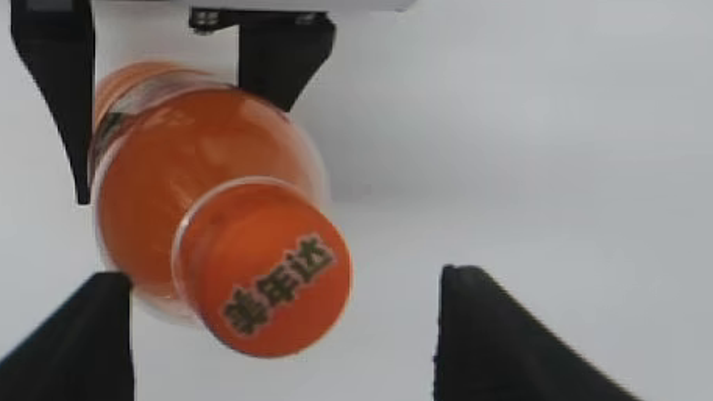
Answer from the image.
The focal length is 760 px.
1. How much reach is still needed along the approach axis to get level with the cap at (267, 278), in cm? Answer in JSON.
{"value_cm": 1.8}
